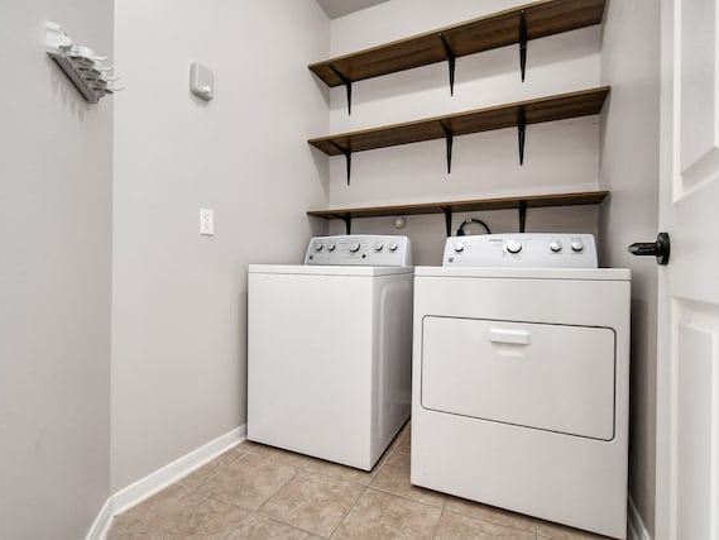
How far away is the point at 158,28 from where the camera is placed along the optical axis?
1.32 m

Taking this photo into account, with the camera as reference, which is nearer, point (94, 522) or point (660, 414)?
point (660, 414)

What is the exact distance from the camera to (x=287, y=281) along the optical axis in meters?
1.60

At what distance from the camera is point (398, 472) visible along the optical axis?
146cm

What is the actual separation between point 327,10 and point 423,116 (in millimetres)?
1087

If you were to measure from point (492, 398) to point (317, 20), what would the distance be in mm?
2632

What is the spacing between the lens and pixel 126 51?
1.22m

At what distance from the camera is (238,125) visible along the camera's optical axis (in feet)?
5.60

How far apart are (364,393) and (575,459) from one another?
0.78 metres

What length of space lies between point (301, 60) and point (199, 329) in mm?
1811

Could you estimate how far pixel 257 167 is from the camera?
71.9 inches

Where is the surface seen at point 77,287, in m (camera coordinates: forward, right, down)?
(0.96, -0.78, 0.05)

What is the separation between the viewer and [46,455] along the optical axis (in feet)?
2.64

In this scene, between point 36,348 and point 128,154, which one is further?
point 128,154

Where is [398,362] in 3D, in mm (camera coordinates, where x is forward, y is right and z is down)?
(1682, 202, 467)

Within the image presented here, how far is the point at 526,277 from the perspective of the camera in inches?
45.2

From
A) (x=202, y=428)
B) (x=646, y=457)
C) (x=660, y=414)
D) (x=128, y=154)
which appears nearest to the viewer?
(x=660, y=414)

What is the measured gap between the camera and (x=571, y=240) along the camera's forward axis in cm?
147

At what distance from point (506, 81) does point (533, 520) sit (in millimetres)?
2219

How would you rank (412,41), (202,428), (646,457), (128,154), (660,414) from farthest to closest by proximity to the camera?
(412,41)
(202,428)
(128,154)
(646,457)
(660,414)

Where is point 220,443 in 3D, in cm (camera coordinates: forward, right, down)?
(160, -65, 82)

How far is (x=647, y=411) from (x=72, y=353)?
168cm

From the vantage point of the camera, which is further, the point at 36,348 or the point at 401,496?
the point at 401,496
